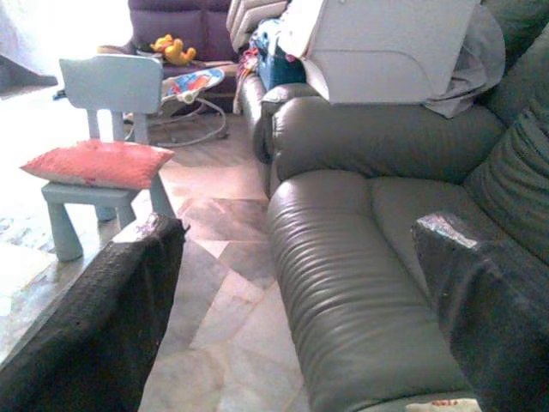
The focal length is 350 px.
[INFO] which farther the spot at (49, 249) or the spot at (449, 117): the spot at (49, 249)
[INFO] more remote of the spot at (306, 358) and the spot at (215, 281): the spot at (215, 281)
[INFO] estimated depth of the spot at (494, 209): 31.9 in
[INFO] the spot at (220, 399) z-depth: 33.3 in
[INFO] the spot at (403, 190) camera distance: 33.3 in
